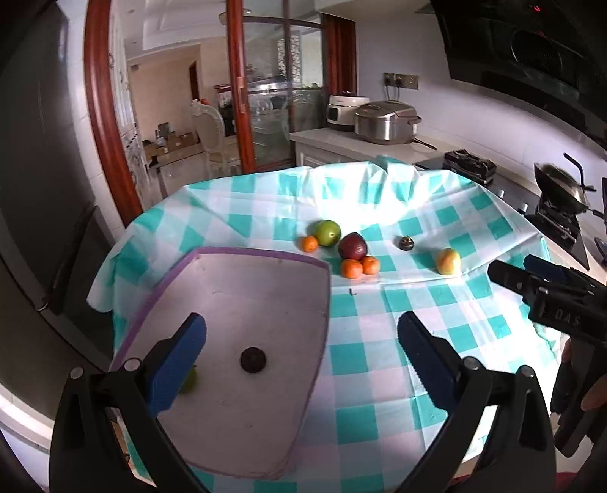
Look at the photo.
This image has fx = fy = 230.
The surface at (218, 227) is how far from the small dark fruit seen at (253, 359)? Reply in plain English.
From the small dark fruit seen at (253, 359) to the surface at (218, 227) it is 29.5 cm.
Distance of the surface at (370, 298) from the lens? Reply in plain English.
Judging by eye, the surface at (370, 298) is 43.9 cm from the camera.
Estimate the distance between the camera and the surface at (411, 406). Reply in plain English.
The distance from the camera to the surface at (411, 406) comes out to 26.2 cm.
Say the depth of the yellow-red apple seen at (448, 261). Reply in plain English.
Relative to the camera, the yellow-red apple seen at (448, 261) sits at a depth of 44.8 cm.
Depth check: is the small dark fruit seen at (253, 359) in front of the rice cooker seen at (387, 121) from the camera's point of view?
yes
